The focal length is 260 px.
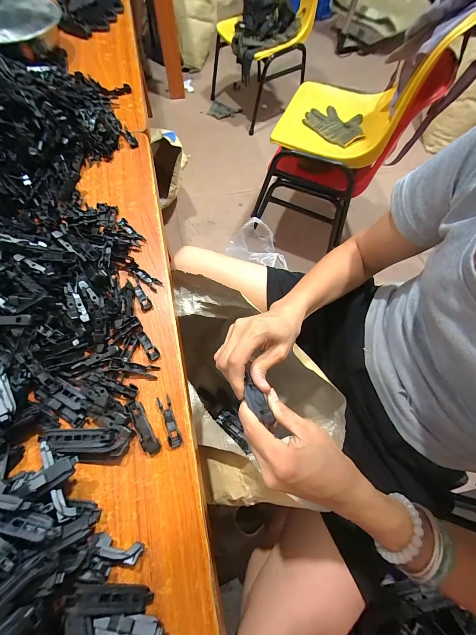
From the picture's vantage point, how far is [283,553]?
1.118 ft

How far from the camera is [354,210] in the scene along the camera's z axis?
4.533 feet

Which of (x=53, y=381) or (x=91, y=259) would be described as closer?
(x=53, y=381)

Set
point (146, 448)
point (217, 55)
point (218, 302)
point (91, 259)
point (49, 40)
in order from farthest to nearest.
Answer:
point (217, 55) > point (49, 40) > point (218, 302) > point (91, 259) > point (146, 448)

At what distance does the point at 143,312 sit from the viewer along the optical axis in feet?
1.13

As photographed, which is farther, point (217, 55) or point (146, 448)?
point (217, 55)

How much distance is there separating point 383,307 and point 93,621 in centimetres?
46.2

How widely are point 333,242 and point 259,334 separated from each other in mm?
871

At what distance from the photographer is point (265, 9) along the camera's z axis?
1351 millimetres

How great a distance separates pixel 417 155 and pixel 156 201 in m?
1.79

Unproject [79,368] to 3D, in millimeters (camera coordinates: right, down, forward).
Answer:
(-185, 60, 307)

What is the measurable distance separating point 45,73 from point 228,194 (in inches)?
34.36

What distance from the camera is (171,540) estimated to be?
257 mm

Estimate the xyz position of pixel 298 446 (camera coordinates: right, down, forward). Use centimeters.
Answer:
(5.3, 11.3, 23.1)

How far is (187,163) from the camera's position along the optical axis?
1322 mm

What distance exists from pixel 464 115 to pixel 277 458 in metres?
2.07

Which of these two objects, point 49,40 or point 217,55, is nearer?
point 49,40

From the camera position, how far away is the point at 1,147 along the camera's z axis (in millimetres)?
365

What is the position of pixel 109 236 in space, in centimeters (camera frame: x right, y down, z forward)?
(-17.9, -11.3, 36.8)

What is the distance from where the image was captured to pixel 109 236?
36.8cm

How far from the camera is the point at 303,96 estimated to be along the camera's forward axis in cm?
90.8

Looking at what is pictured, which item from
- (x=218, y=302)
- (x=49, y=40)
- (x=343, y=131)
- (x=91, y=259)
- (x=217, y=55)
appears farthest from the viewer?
(x=217, y=55)

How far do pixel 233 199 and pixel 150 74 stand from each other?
112.5 centimetres
